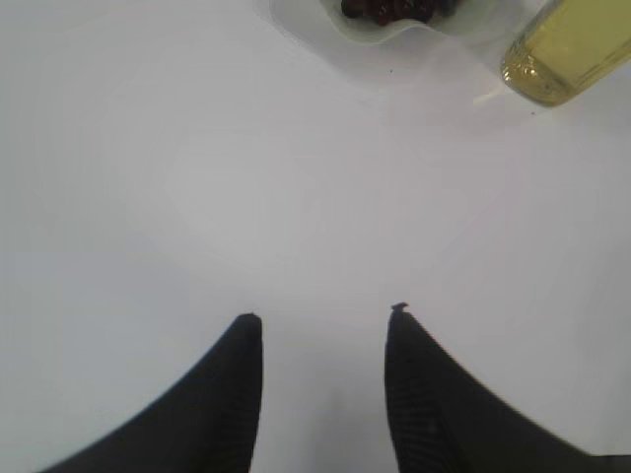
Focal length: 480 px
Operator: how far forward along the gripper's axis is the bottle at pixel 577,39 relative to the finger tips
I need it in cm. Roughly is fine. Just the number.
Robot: 23
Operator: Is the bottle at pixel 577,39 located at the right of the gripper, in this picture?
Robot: Yes.
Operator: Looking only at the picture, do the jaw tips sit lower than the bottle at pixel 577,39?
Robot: Yes.
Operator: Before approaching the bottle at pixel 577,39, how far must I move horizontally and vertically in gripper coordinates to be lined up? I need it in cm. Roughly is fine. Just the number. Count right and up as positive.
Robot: 16, 7
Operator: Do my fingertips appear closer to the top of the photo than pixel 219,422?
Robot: Yes.
